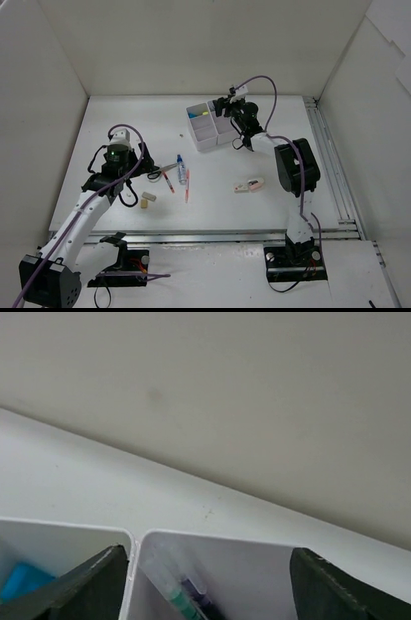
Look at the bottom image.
What's the along-axis gap between the gripper tips and the highlighter at pixel x=188, y=602?
Looks like 2.2 cm.

The highlighter at pixel x=188, y=602, relative to the gripper: left side or right side?
Looks like left.

